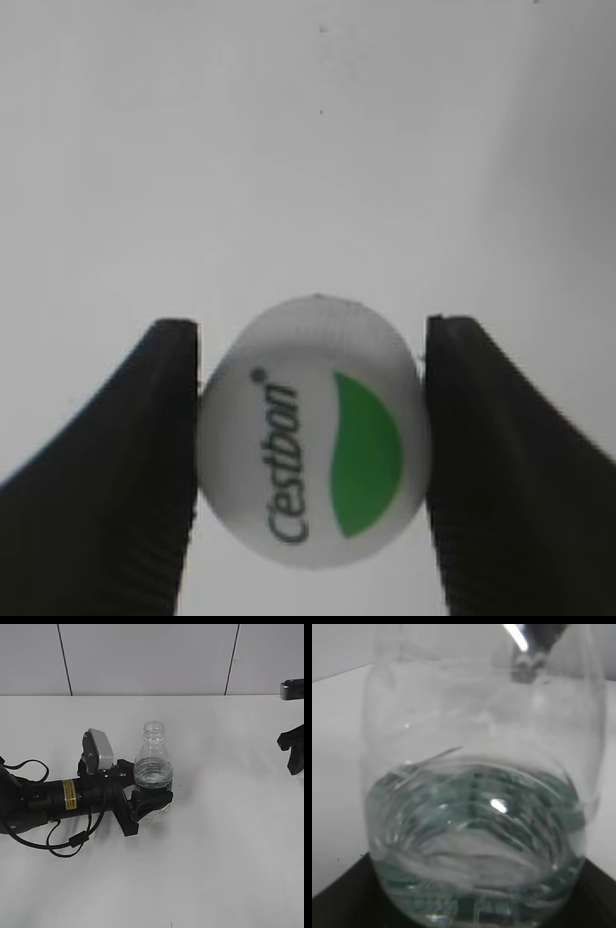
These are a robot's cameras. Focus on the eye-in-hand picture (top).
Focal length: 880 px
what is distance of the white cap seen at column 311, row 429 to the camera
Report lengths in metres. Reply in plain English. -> The white cap seen at column 311, row 429 has a depth from the camera of 0.104 m.
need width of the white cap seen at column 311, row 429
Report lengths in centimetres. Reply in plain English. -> The estimated width of the white cap seen at column 311, row 429 is 2.8 cm.
